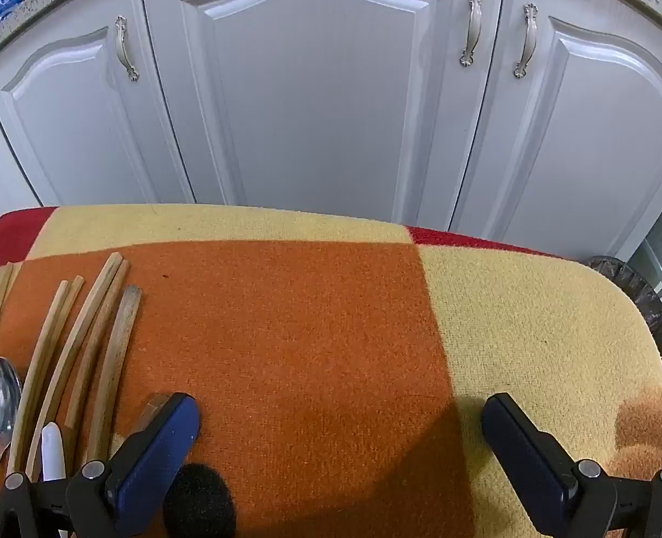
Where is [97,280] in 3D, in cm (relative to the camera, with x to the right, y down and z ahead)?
(-12.1, 0.3, 14.3)

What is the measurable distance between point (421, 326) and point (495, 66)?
0.38 meters

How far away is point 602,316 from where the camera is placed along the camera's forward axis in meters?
0.13

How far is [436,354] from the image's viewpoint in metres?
0.12

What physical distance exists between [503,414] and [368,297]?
7.1 centimetres

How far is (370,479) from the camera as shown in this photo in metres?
0.09

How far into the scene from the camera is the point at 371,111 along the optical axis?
406 millimetres

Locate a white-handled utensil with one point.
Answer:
[53, 452]

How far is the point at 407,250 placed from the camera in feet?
0.51

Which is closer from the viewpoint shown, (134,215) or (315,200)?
(134,215)

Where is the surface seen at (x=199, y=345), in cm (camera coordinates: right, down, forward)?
(-5.3, 3.0, 12.4)

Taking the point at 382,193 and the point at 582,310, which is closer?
the point at 582,310

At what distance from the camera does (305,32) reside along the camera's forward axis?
1.081 feet

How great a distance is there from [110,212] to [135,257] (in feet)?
0.21

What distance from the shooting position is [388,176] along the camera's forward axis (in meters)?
0.48

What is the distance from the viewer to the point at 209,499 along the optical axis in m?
0.09

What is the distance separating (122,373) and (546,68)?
0.51 m

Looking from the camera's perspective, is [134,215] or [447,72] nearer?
[134,215]
